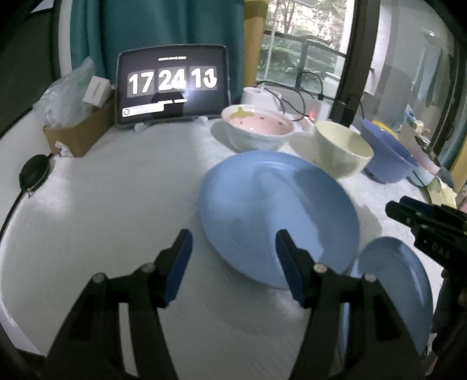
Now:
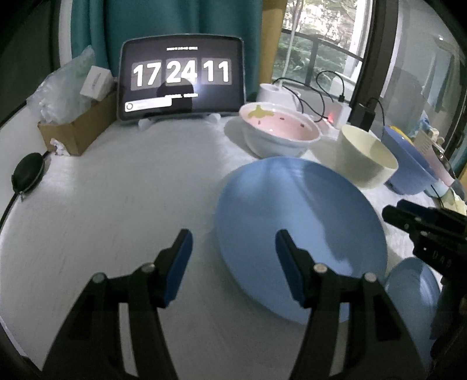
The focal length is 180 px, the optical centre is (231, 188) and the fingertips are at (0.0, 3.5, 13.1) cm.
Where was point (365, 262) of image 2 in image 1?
[339, 241]
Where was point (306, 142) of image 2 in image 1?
[279, 136]
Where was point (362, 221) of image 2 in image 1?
[335, 205]
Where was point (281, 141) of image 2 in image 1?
[255, 136]
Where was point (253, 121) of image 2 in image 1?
[235, 121]
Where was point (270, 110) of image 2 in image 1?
[250, 111]
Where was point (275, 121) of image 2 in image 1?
[255, 120]
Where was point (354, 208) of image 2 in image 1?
[328, 194]
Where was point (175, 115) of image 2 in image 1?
[168, 119]
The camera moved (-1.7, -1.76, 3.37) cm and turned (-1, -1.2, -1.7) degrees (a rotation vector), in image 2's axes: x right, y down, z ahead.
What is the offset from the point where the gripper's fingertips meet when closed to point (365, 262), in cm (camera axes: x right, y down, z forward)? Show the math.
In image 1: (339, 241)
Lens distortion: too large to triangulate
Estimated depth ≈ 14.1 cm
Right of the camera ≈ 14.5 cm
Down from the camera ≈ 8.0 cm
From the fingertips = (right, down, depth) - fingertips = (14.5, 8.0, 14.1) - (0.0, 3.5, 13.1) = (14.5, 4.5, 1.0) cm
Is that point where the fingertips would close? no
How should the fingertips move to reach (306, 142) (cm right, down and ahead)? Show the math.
In image 1: (279, 136)
Lens distortion: too large to triangulate
Estimated depth ≈ 19.8 cm
Right of the camera ≈ 9.0 cm
Down from the camera ≈ -5.5 cm
From the fingertips = (right, down, depth) - fingertips = (9.0, -5.5, 19.8) - (0.0, 3.5, 13.1) = (9.0, -9.0, 6.7) cm
Is that point where the fingertips would close? no
